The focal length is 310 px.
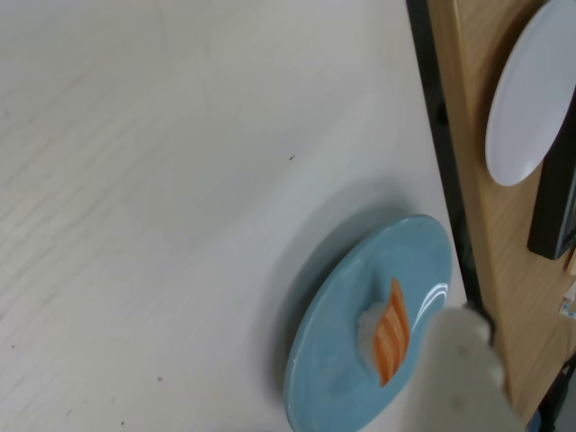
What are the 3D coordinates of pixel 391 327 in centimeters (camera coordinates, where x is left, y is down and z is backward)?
(-11.3, 7.9, -27.4)

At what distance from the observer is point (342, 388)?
28.6 cm

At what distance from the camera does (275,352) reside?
24.8cm

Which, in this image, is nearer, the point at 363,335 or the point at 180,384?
the point at 180,384

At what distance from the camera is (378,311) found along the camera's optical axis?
277mm

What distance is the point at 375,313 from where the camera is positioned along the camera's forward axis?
27.7cm

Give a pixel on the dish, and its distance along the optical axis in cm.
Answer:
(337, 361), 27.5 cm

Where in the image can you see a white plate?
[531,89]

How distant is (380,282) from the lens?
0.282 m

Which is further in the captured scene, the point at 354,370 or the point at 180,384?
the point at 354,370

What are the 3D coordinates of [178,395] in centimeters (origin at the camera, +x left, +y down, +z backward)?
(5.3, 10.0, -19.7)

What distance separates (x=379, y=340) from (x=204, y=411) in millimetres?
155

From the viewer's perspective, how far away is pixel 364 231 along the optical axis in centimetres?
28.3

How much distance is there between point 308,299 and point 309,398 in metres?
0.082

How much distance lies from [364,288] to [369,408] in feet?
0.427

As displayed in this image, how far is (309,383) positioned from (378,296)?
0.099 m

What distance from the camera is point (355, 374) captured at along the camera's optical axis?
294 mm

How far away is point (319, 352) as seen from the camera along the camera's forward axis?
25.6cm
